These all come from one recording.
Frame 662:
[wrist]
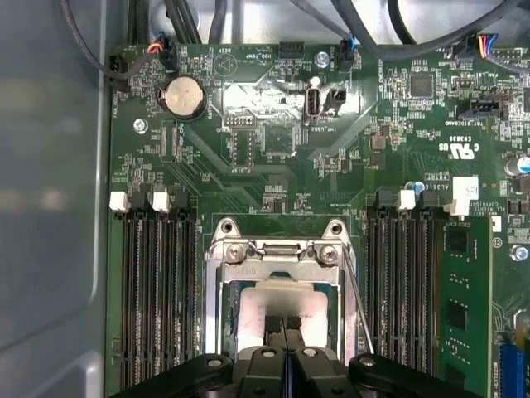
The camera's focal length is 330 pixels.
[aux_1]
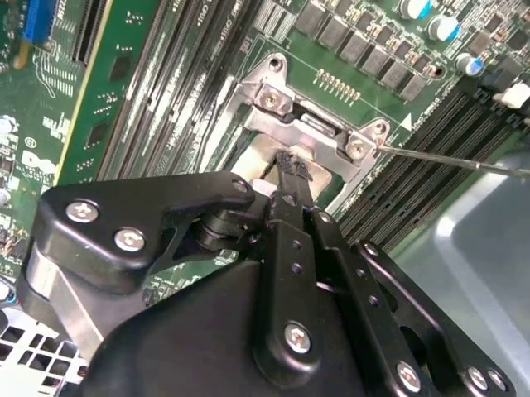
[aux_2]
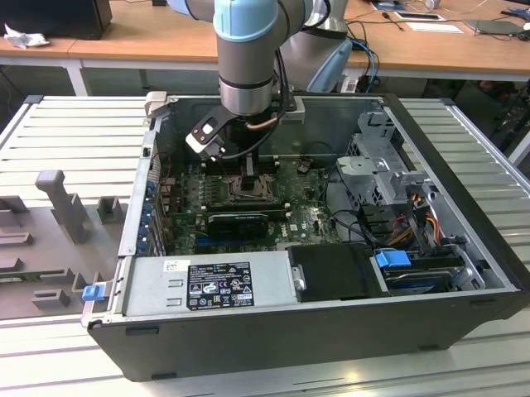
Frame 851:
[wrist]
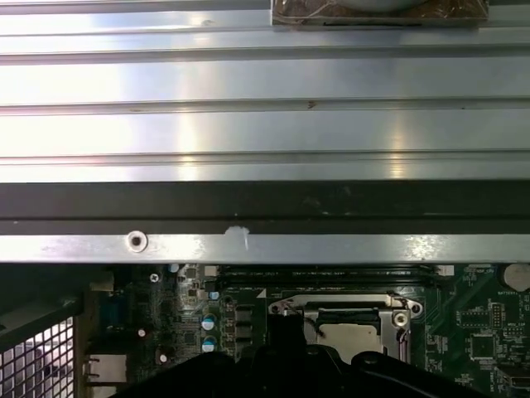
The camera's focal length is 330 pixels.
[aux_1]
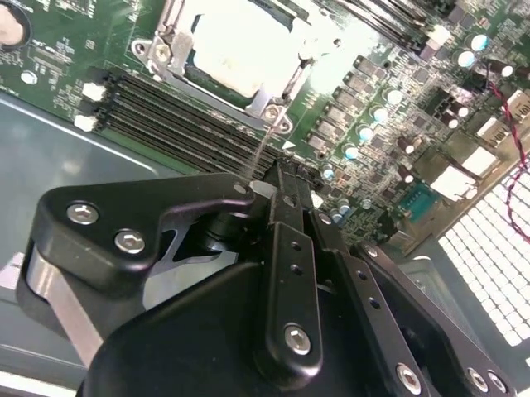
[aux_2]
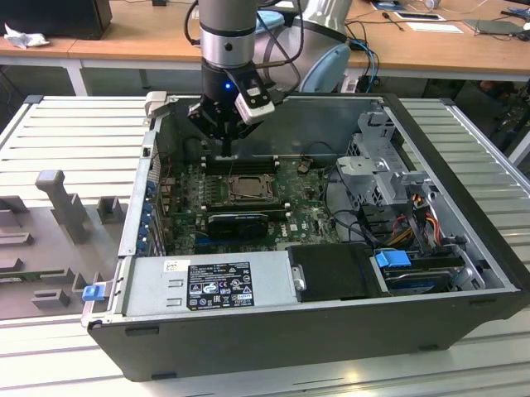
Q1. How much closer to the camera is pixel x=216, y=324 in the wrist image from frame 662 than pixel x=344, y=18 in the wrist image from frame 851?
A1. 78 mm.

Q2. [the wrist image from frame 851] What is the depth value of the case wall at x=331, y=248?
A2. 74 mm.

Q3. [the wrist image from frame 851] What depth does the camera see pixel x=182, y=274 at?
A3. 223 mm.

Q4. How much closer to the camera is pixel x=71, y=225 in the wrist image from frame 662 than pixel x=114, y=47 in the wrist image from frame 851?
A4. 108 mm.

